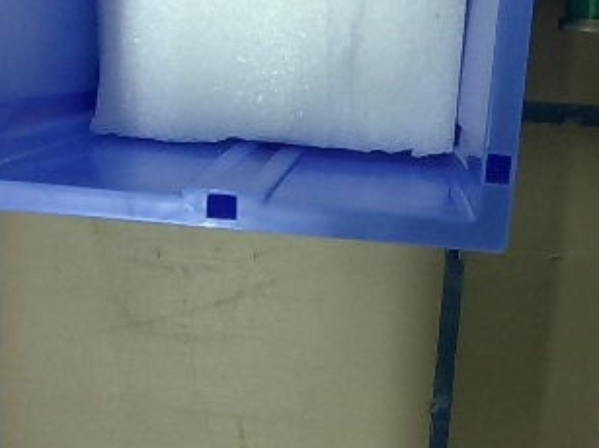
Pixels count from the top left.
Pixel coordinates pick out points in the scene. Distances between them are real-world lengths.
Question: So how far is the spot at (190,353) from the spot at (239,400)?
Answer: around 3.6 cm

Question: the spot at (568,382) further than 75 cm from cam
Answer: no

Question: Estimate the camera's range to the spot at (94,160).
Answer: around 37.6 cm

